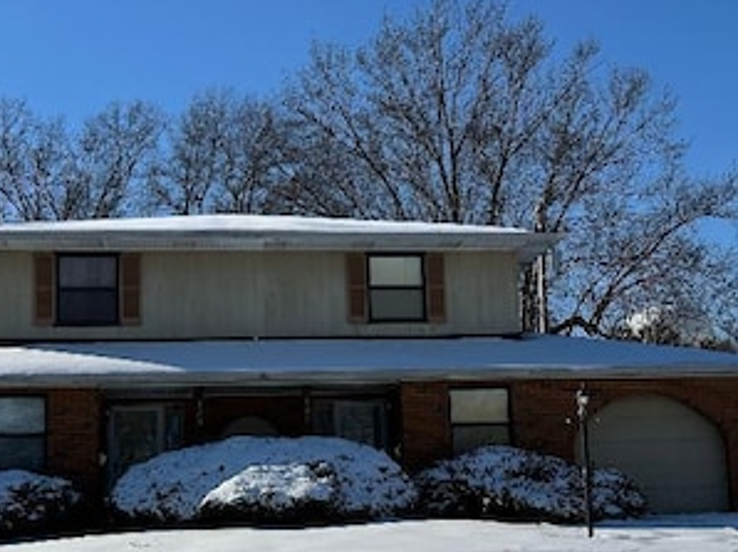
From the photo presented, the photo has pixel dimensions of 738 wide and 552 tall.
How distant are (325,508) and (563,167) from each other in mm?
21211

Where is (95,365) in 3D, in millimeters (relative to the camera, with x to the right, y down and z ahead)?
(-4276, 1395, 17674)

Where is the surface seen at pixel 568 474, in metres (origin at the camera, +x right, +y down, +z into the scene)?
(2.98, 2.97, 16.98)

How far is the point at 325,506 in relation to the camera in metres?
15.5

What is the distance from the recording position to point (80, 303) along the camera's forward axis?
19850 millimetres

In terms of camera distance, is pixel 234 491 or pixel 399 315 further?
pixel 399 315

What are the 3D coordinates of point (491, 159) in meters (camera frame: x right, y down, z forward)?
(3.72, -3.52, 35.02)

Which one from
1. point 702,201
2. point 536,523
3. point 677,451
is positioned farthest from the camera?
point 702,201

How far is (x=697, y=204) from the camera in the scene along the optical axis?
33.4 meters

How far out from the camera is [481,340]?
2058 centimetres

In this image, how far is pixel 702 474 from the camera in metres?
19.0

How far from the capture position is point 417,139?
35.5m

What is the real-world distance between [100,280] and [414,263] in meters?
5.68

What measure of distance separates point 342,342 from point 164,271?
340 cm

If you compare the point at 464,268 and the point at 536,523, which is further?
the point at 464,268

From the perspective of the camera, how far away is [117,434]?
1878 centimetres

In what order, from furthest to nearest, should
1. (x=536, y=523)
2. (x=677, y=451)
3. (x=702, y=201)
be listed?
(x=702, y=201) → (x=677, y=451) → (x=536, y=523)

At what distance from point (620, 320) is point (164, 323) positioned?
60.0 feet

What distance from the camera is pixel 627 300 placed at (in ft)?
111

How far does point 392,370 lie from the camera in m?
18.0

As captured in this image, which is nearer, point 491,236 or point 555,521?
point 555,521

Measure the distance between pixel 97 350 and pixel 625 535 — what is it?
9450mm

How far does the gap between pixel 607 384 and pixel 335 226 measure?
595 centimetres
